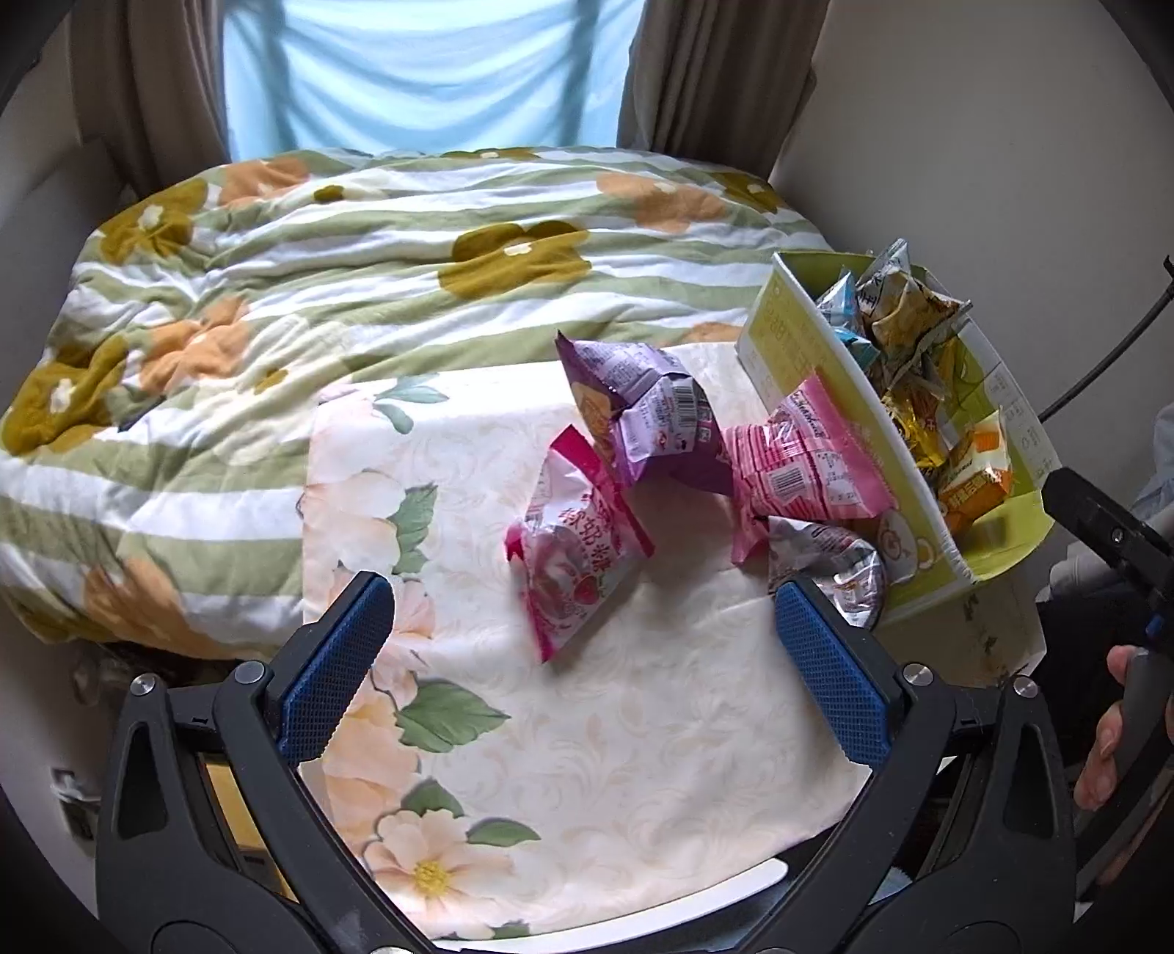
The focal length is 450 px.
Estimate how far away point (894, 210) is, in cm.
81.6
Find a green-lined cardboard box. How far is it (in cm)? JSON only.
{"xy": [784, 343], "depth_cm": 34.0}
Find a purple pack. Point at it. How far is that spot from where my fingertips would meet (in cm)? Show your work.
Where the fingertips would meet: pixel (585, 570), depth ≈ 13.1 cm
Purple pack: pixel (646, 412), depth ≈ 26.6 cm
Forward = object depth − fingertip depth = 26.6 − 13.1 = 13.5 cm
Right of the fingertips ≈ 3.6 cm
Down from the fingertips ≈ -5.9 cm
Total distance = √(forward² + right² + down²) = √(13.5² + 3.6² + (-5.9)²) = 15.2 cm
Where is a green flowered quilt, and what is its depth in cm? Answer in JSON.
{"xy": [226, 310], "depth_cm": 59.9}
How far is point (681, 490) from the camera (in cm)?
33.4
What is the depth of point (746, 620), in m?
0.29
